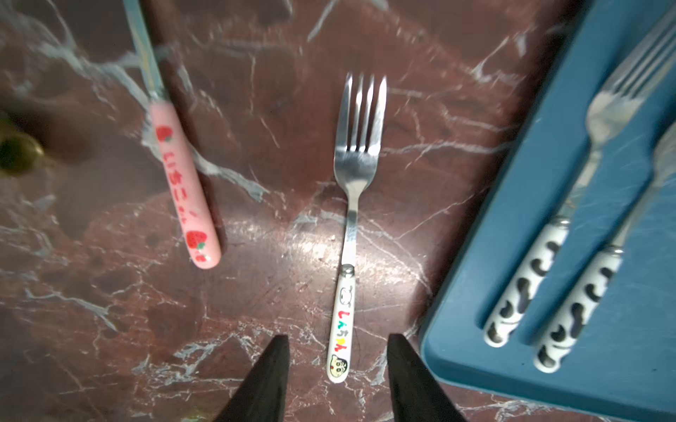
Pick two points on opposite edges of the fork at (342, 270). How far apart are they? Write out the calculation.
Real span ≈ 15.2 cm
Opposite edges: (330, 379), (359, 132)
Span in the image = √((359 − 330)² + (379 − 132)²) = 249 px
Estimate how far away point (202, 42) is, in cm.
10.8
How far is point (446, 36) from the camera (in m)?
0.112
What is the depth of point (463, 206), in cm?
13.9
